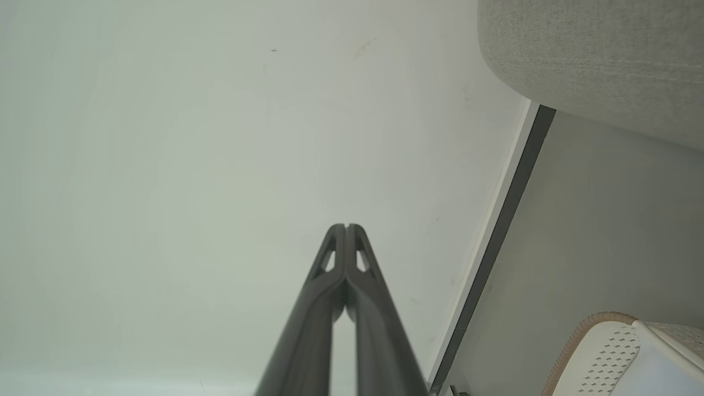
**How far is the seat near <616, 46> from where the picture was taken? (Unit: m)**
Roughly 0.180 m.

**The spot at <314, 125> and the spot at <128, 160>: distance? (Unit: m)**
Roughly 0.398 m.

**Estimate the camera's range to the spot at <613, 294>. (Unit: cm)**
Somewhere near 48.5 cm.

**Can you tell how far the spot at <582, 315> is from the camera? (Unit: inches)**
21.2 in or so.

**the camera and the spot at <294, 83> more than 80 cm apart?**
no

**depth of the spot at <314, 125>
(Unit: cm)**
About 62.2 cm.

